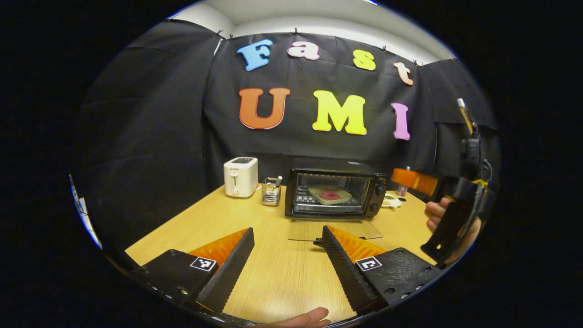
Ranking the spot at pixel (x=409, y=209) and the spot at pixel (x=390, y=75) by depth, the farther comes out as the spot at pixel (x=390, y=75).
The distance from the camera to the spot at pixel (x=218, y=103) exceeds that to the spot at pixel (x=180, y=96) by 182 mm.
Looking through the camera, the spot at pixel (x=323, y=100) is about 736 mm away.
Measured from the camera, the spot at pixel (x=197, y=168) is 748 mm away.
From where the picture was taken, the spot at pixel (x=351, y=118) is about 735 mm away.
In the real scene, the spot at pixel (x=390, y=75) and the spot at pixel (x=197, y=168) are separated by 1489 mm, point to point.
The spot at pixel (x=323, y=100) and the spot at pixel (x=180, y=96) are 813 mm apart.
